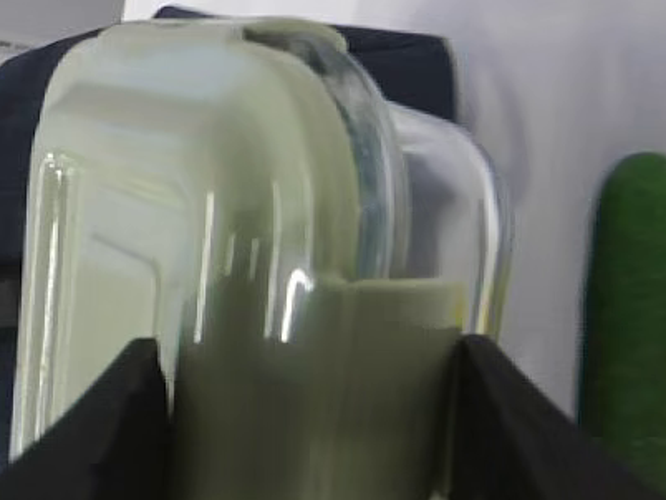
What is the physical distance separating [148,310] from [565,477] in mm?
67

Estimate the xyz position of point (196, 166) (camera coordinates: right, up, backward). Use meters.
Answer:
(-0.018, 0.011, -0.105)

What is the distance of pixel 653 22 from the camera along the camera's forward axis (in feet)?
1.136

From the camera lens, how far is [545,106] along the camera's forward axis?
390 millimetres

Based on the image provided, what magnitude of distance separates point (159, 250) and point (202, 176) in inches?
0.77

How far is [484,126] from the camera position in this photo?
421 millimetres

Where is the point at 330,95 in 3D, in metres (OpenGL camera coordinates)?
(0.000, 0.019, -0.101)

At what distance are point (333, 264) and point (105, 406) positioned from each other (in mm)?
31

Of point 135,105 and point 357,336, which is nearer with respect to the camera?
point 357,336

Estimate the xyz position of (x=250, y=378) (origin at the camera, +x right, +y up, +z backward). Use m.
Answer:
(-0.010, -0.016, -0.100)

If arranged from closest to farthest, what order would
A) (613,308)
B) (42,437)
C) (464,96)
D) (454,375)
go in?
(42,437), (454,375), (613,308), (464,96)

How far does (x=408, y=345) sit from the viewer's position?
101 millimetres

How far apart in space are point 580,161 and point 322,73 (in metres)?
0.293

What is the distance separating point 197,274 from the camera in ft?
0.340

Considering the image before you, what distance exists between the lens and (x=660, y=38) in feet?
1.126

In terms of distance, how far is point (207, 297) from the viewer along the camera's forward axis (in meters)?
0.102

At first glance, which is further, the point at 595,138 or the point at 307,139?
the point at 595,138

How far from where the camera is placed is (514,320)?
40.0 cm

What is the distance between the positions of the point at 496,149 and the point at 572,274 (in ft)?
0.254

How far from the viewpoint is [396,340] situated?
0.100 m

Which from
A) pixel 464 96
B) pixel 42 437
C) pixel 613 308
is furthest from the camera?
pixel 464 96

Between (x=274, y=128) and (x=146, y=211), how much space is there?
3.1cm
